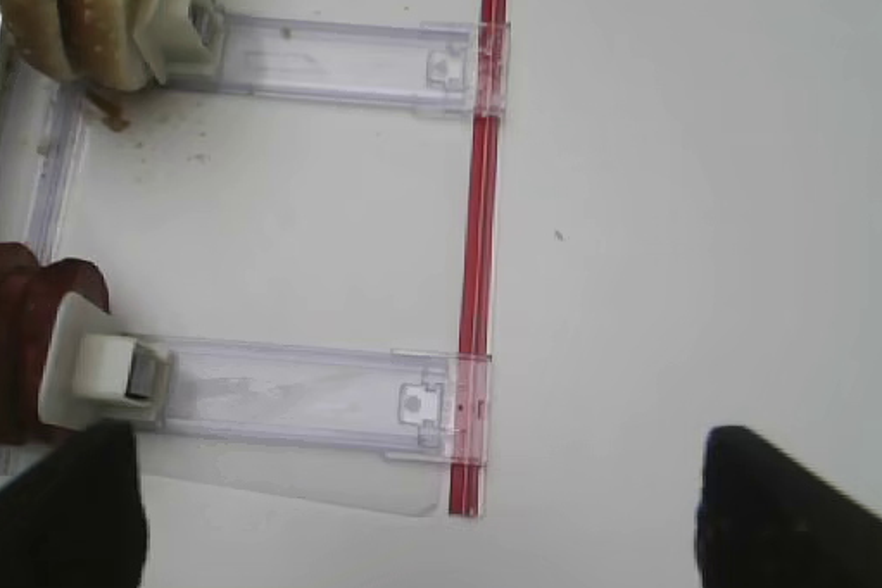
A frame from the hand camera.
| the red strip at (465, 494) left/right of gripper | right |
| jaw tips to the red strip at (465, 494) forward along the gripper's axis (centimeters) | 14.2 |
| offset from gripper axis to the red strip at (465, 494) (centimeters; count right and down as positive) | 1.6, 10.9 |
